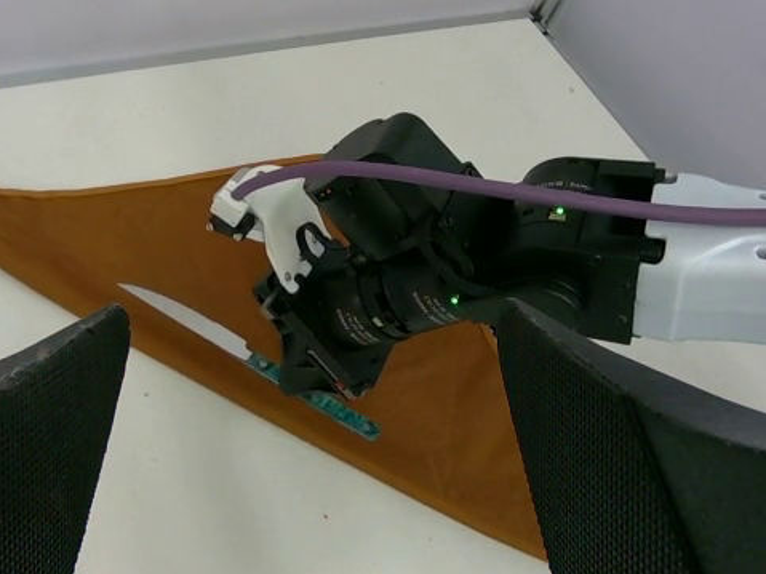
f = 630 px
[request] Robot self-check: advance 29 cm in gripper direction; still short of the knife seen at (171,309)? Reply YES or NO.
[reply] NO
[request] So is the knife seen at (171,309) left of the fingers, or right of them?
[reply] left
